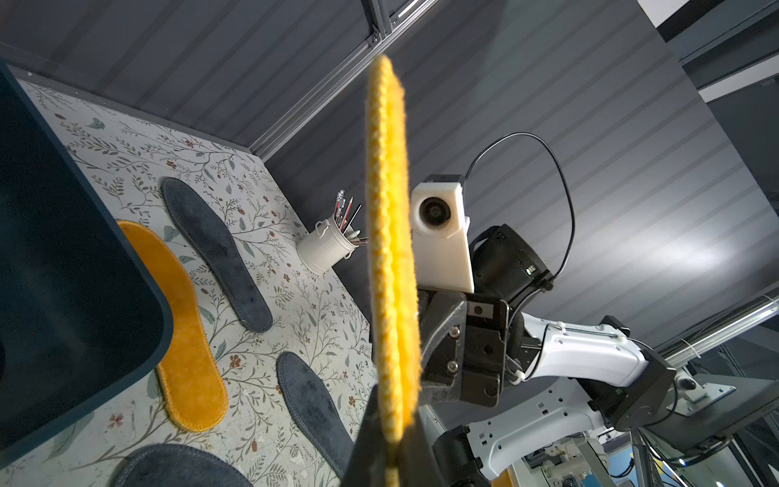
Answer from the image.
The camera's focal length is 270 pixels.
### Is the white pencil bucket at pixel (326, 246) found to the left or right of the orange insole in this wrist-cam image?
Right

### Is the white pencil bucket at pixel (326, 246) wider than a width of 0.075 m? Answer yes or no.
Yes

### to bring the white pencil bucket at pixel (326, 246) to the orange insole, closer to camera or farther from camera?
Closer

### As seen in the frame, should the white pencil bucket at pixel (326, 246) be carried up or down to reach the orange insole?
Down

